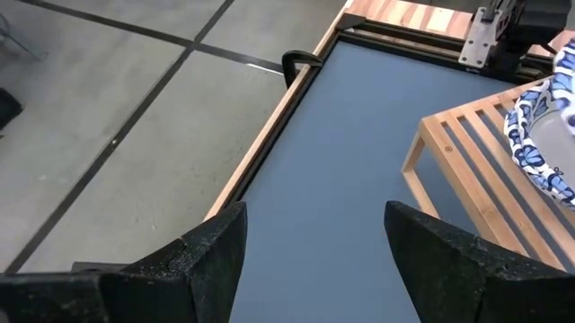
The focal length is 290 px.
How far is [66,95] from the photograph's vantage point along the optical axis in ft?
7.164

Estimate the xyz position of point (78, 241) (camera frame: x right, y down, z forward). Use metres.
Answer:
(-1.154, 0.421, 1.571)

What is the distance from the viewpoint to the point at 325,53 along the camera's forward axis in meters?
0.717

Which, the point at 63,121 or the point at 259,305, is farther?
the point at 63,121

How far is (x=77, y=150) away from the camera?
1896 millimetres

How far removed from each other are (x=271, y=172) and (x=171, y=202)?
1.181 m

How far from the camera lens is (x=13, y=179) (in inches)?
73.10

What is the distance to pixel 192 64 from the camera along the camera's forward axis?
6.940 feet

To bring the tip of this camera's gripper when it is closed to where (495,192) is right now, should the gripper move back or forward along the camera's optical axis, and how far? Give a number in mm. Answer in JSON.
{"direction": "forward", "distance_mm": 235}

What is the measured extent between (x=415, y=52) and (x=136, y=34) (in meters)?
2.496

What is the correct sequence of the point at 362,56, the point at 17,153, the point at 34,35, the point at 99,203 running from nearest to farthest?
the point at 362,56 < the point at 99,203 < the point at 17,153 < the point at 34,35

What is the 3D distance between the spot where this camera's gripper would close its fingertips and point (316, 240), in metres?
0.433

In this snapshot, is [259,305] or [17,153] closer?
[259,305]

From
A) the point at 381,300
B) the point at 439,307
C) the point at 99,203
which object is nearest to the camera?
the point at 439,307

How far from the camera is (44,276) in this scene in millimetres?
35

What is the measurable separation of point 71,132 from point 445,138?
234.8 cm

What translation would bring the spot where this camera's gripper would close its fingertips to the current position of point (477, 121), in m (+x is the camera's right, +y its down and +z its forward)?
(0.247, -0.079, 0.287)

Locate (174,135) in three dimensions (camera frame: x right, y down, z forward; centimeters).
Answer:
(-72.1, -18.1, 181.4)

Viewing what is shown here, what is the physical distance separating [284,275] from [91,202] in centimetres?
164.3

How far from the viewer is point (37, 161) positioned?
1903 millimetres

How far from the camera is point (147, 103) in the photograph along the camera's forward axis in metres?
1.996

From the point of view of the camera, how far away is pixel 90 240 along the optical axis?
1562mm

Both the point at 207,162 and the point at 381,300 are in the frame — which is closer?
the point at 381,300

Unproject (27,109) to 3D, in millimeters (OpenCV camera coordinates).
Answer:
(-1983, -422, 2172)

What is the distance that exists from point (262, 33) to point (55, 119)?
5.329 feet

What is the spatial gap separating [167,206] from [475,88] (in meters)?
1.491

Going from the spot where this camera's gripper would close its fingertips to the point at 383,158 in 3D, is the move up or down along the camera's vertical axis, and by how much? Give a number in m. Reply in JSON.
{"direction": "up", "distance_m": 0.032}
